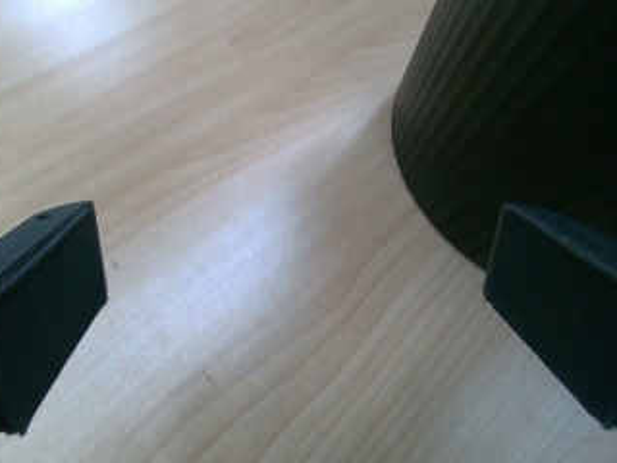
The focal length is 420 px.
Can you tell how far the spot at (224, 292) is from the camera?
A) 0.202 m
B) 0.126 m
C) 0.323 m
A)
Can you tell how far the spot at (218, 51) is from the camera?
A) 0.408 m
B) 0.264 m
B)
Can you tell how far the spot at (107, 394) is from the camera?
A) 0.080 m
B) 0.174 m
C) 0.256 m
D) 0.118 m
B)
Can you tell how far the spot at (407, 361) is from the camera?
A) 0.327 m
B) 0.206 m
B)
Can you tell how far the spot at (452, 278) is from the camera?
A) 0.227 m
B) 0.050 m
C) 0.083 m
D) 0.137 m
A)
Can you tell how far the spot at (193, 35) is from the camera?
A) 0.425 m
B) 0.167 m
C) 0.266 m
C)
